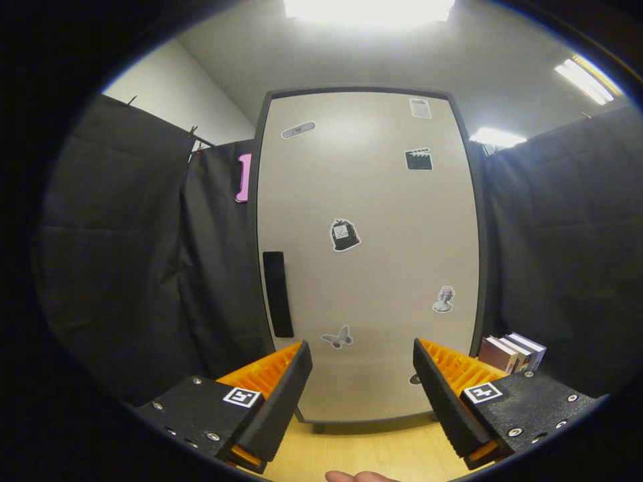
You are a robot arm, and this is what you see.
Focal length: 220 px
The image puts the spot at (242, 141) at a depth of 112.3 centimeters.
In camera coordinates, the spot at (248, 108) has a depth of 218.5 centimeters.
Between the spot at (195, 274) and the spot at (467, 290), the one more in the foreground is the spot at (467, 290).
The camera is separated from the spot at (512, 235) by 73.6 centimeters.
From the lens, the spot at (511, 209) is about 75.0 centimeters away.
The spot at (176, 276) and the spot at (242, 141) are 90.6 centimeters apart.
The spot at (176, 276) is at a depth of 85.9 centimeters.
